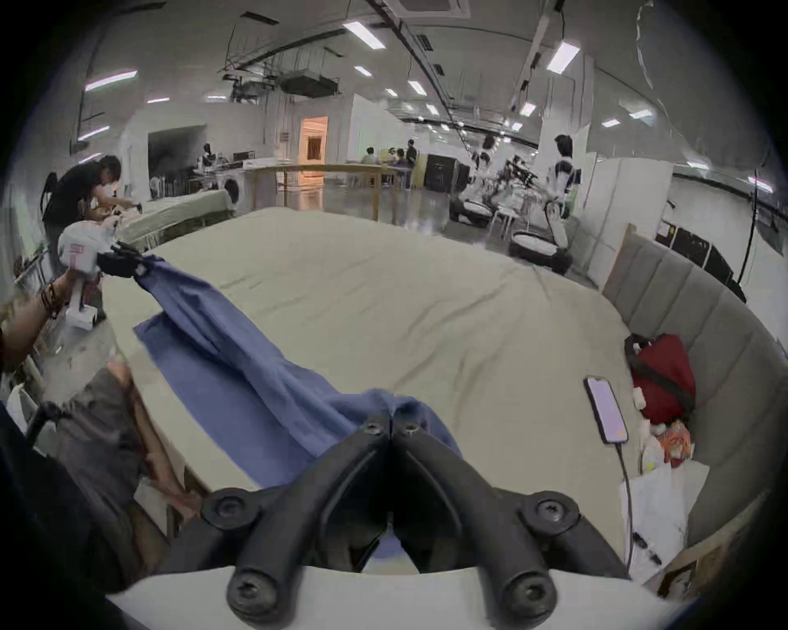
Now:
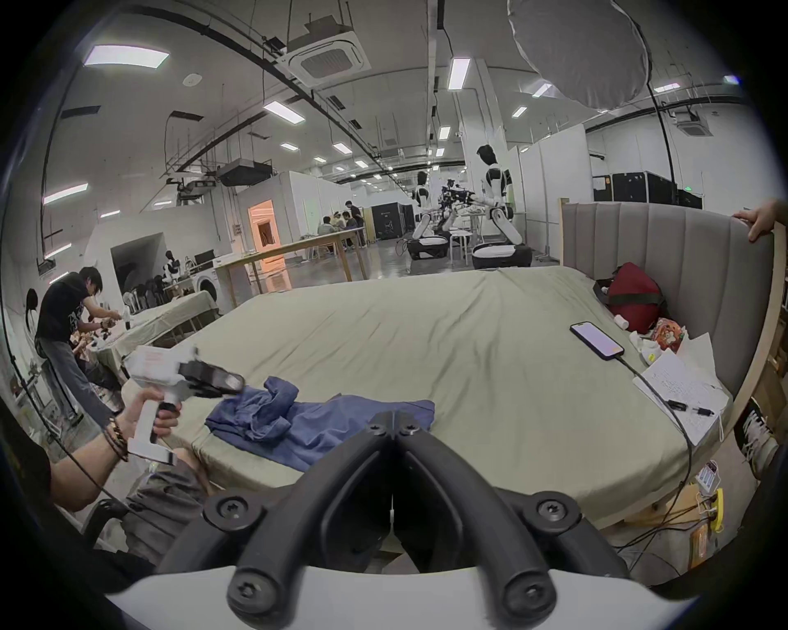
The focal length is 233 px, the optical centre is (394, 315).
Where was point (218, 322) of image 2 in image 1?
[217, 226]
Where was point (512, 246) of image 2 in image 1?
[555, 247]
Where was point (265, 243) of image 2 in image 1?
[311, 156]
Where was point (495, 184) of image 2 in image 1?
[562, 177]
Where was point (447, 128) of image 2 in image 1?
[532, 106]
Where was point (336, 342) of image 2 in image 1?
[312, 285]
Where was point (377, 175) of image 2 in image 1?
[445, 126]
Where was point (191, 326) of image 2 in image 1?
[202, 223]
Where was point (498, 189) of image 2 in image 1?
[563, 183]
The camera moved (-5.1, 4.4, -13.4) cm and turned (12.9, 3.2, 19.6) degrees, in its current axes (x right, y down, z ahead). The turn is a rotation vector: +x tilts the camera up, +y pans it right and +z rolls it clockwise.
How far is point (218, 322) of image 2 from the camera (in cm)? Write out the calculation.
Match in image 1: (217, 226)
Lens distortion: too large to triangulate
Depth ≈ 109.7 cm
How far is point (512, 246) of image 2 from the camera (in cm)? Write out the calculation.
Match in image 1: (555, 247)
Lens distortion: too large to triangulate
Depth ≈ 233.8 cm
